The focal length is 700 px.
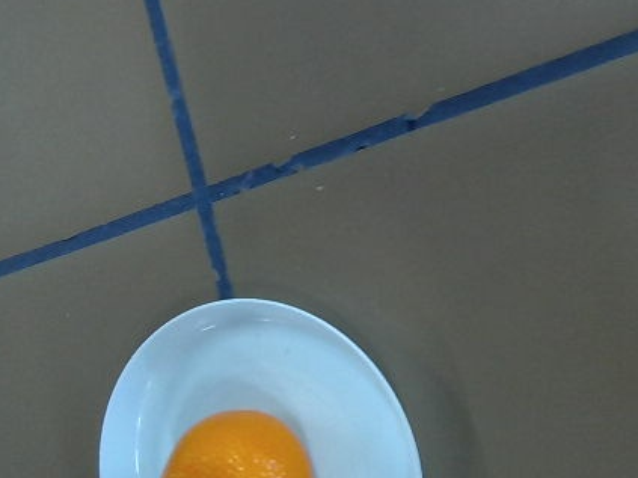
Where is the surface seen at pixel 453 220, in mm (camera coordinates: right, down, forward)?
(66, -9, 340)

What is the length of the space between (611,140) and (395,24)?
0.400ft

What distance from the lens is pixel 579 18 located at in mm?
316

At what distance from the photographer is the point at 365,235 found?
359mm

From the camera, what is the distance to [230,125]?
1.282 feet

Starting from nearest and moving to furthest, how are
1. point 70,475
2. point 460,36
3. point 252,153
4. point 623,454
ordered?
point 623,454 < point 460,36 < point 252,153 < point 70,475

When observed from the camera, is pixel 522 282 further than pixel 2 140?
No

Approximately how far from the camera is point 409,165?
34.9 cm

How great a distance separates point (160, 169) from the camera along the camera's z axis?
40.9cm

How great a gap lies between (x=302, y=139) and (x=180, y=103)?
8.0 centimetres

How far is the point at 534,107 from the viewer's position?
324mm

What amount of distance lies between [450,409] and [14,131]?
317mm

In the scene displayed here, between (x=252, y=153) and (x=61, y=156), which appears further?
(x=61, y=156)

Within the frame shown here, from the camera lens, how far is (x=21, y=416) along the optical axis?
0.45m

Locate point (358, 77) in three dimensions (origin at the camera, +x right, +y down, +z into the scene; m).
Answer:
(0.020, -0.084, 0.360)

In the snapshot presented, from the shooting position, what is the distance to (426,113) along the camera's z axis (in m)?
0.35

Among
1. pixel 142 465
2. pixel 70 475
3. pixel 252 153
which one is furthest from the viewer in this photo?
pixel 70 475

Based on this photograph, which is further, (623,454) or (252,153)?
(252,153)

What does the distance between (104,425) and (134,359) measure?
44 mm

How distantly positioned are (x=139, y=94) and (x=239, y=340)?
156 mm

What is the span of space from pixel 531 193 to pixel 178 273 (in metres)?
0.20

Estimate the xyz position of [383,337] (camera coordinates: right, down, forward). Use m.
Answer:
(0.033, 0.050, 0.354)

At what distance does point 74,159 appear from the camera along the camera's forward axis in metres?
0.43
